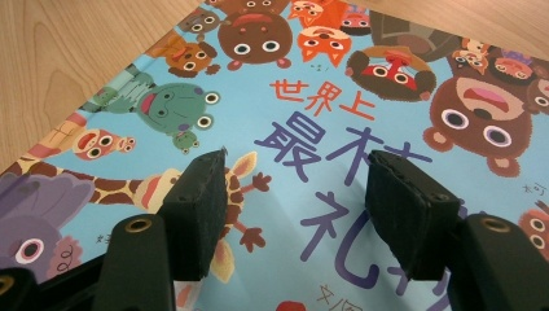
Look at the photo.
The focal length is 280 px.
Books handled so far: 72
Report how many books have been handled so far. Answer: 72 books
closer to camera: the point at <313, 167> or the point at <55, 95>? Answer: The point at <313, 167>
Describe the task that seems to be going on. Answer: The gripper seems to be reaching toward an illustrated children's book, perhaps to handle it.
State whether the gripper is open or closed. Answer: The gripper is open.
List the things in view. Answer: Black gripper fingers, illustrated book, wooden surface
